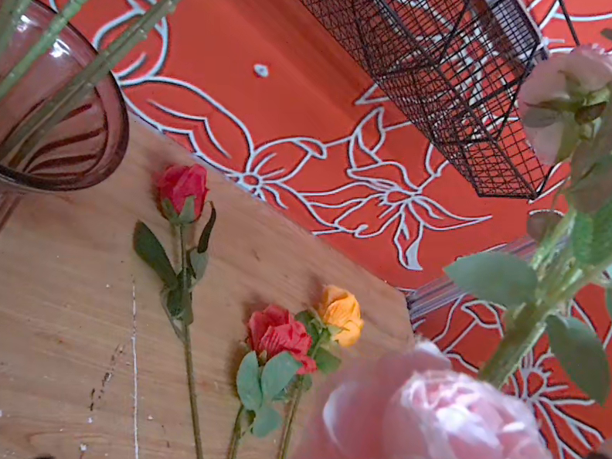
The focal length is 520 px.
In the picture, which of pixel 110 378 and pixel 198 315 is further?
pixel 198 315

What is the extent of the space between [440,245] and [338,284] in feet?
0.722

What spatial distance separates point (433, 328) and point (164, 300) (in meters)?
0.632

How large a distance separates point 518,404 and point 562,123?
0.822 feet

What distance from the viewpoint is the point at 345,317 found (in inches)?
26.77

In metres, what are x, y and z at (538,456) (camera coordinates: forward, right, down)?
(0.137, 0.060, 0.054)

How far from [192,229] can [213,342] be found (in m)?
0.122

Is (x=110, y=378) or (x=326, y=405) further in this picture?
(x=110, y=378)

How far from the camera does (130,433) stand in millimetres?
431

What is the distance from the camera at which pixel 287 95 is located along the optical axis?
2.063 ft

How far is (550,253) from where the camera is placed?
0.635 ft

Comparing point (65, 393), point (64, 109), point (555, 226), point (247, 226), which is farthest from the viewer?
point (247, 226)

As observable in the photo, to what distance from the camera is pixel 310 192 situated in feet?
2.507

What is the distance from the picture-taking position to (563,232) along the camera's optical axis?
0.189m

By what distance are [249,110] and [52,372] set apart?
1.173 feet

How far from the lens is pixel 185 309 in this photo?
1.709 ft

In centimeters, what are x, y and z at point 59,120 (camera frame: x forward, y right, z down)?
(24.8, -11.8, -5.0)

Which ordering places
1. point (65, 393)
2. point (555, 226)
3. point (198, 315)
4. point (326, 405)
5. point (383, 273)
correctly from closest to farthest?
point (326, 405), point (555, 226), point (65, 393), point (198, 315), point (383, 273)

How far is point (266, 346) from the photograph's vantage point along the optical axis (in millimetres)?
568

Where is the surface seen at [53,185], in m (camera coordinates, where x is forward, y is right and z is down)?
(0.208, -0.100, -0.017)

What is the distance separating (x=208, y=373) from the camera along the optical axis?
1.717 feet

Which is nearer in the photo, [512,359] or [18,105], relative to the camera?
[512,359]

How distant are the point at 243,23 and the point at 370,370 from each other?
47.6 cm
